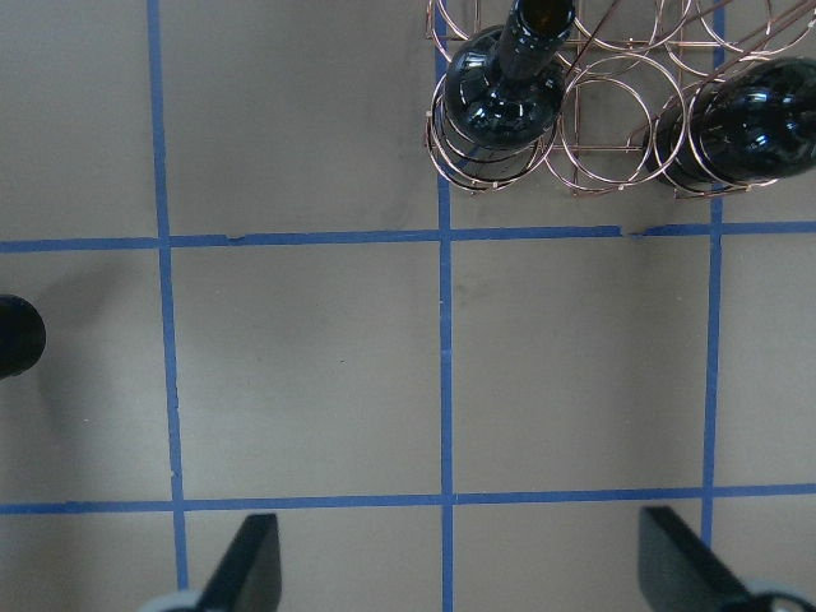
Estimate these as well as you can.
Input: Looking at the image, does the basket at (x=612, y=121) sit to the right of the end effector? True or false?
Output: true
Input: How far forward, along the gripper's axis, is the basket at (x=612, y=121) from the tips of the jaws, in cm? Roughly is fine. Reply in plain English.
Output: Projected onto the approach axis, the distance from the fingertips to the basket at (x=612, y=121) comes to 36 centimeters.
